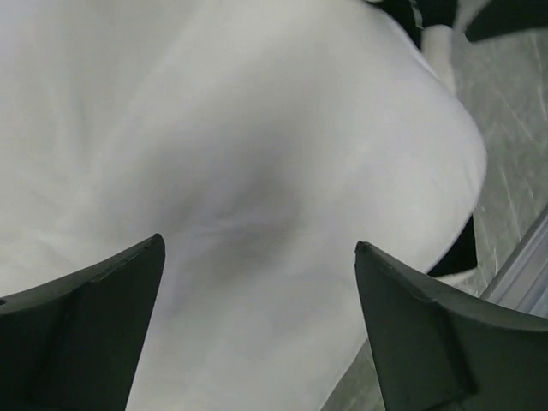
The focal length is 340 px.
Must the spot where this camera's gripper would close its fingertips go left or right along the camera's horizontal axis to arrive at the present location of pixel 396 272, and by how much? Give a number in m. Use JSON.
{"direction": "right", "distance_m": 0.044}

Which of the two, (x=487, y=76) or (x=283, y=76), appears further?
(x=487, y=76)

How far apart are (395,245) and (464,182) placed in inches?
3.13

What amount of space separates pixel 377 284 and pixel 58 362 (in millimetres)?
96

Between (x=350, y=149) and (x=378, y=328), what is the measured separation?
0.131 meters

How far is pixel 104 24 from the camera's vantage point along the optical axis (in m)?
0.174

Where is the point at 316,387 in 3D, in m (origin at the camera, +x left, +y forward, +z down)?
(-0.032, 0.241, 0.130)

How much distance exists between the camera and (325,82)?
0.208 meters

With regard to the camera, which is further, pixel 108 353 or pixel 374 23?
pixel 374 23

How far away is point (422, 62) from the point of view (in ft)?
0.807

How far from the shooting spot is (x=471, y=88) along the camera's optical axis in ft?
1.209

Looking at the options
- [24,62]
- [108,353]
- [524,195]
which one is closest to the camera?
[108,353]

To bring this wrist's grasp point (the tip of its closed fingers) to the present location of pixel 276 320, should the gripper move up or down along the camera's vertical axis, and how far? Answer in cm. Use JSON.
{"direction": "down", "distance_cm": 5.4}

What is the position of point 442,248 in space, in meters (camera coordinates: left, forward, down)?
(-0.131, 0.258, 0.032)

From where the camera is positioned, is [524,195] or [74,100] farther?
[524,195]

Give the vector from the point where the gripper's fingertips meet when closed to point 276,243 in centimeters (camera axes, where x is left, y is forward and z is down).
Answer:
(-0.8, 5.5, 0.4)

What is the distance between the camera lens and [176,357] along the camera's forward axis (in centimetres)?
19.3

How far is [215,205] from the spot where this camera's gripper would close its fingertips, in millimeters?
55

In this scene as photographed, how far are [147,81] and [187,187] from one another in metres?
0.059

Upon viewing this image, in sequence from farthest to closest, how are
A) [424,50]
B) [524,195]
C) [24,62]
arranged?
1. [524,195]
2. [424,50]
3. [24,62]

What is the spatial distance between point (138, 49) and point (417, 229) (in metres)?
0.212

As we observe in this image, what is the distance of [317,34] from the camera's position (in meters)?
0.203

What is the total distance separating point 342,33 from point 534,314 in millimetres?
428

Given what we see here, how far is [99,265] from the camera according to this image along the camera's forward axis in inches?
4.24

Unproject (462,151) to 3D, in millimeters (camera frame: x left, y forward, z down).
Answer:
(-145, 253, -43)

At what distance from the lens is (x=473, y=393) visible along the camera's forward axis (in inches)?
2.53

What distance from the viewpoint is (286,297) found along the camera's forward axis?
0.212 m
